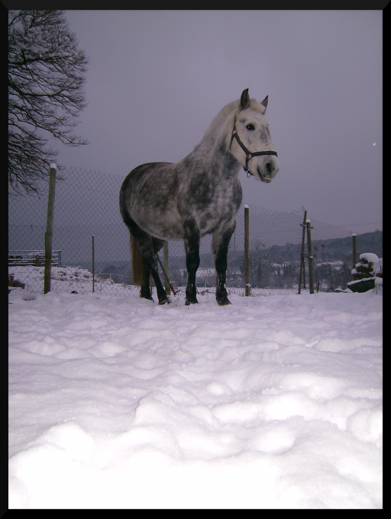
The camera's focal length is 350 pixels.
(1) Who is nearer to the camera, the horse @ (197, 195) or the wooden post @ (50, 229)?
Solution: The horse.
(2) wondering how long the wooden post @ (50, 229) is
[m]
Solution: ~1.53m.
